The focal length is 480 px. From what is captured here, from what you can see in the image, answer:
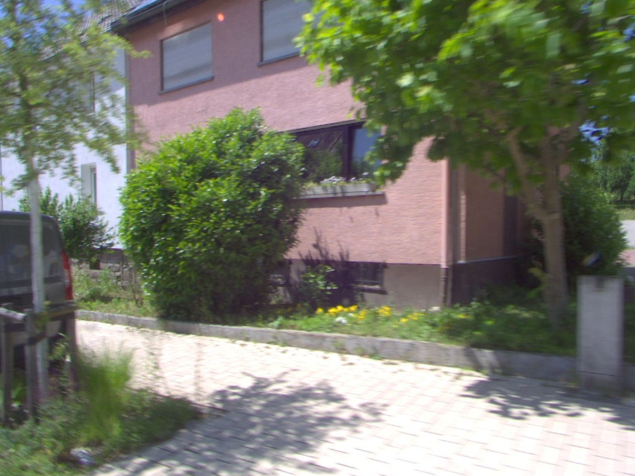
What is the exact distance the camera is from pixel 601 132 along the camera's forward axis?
226 inches

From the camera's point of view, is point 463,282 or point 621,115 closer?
point 621,115

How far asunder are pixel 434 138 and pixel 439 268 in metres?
3.03

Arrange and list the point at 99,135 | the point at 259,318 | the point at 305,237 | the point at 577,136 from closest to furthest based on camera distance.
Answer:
the point at 99,135, the point at 577,136, the point at 259,318, the point at 305,237

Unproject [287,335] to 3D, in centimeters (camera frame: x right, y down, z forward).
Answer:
(-40, 125, 634)

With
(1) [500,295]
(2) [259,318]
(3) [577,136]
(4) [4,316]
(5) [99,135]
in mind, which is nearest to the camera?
(4) [4,316]

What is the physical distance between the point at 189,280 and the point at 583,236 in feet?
25.8

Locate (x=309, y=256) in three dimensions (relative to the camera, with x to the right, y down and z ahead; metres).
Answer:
(-0.17, 0.37, 9.57)

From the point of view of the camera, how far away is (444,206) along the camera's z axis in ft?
25.2

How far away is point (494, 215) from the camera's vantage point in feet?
28.8

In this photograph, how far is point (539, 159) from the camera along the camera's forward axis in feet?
17.2

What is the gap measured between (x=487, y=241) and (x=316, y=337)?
13.4ft

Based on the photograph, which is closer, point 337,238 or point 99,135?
point 99,135

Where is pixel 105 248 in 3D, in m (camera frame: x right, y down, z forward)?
(-5.08, 0.25, 11.60)

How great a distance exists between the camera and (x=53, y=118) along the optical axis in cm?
355

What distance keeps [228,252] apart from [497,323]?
3.94 meters

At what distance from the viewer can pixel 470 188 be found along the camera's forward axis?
778 centimetres

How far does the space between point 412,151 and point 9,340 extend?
436cm

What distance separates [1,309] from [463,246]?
20.3ft

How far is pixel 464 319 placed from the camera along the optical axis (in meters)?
6.17

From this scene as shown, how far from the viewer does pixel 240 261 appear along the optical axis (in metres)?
7.26

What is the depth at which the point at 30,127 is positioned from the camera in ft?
11.9

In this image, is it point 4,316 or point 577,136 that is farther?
point 577,136
